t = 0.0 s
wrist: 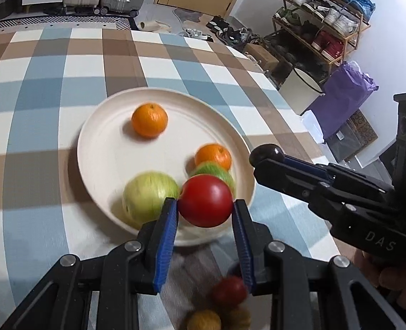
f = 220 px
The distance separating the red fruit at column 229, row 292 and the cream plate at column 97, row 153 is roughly 0.182 metres.
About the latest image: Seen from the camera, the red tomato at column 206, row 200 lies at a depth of 0.118 metres.
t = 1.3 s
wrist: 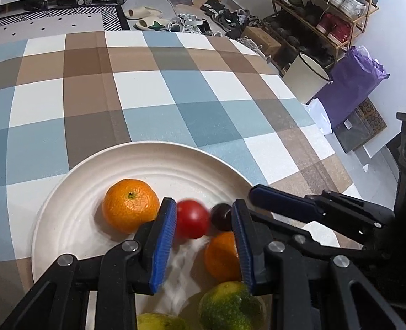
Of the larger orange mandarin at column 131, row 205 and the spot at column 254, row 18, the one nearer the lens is the larger orange mandarin at column 131, row 205.
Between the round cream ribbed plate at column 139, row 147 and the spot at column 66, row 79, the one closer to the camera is the round cream ribbed plate at column 139, row 147.
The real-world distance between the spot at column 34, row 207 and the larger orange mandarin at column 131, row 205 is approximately 0.091 metres.
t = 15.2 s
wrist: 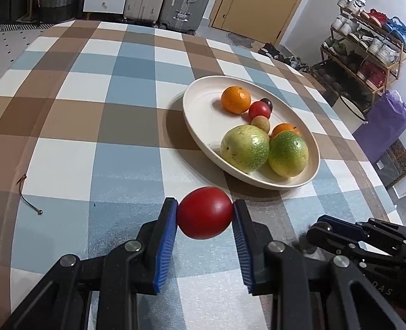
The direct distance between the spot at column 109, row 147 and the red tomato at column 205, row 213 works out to 0.134 metres.
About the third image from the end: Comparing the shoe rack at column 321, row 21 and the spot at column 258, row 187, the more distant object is the shoe rack at column 321, row 21.
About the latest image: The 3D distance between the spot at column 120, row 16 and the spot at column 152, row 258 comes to 1.868 metres.
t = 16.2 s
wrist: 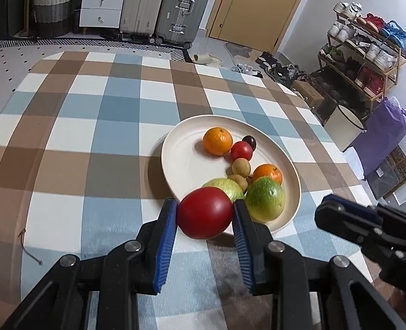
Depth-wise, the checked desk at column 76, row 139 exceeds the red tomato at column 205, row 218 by 0.143 metres.
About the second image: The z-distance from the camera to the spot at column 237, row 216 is 0.110 metres.
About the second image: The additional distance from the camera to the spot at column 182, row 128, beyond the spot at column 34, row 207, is 0.100 metres.
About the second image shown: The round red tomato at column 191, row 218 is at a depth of 0.153 metres.
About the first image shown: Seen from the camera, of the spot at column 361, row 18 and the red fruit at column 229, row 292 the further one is the spot at column 361, row 18.
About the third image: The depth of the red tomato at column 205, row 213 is 0.113 metres.
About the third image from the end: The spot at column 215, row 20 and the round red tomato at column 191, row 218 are 1.756 metres apart.
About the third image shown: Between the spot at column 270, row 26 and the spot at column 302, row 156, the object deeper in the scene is the spot at column 270, row 26.
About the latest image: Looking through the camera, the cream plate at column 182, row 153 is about 0.293 metres away.
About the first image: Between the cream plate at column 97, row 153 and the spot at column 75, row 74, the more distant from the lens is the spot at column 75, row 74.
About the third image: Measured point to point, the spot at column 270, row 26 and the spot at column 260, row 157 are 2.562 metres apart.
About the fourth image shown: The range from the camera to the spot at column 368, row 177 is 1.224 metres.
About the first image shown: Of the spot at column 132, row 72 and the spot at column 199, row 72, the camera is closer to the spot at column 132, row 72.
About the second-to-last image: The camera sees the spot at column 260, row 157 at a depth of 0.205 metres.
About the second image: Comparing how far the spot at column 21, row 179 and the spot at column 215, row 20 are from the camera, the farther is the spot at column 215, row 20.
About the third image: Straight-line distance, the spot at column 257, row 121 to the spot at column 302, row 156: 0.080 metres.
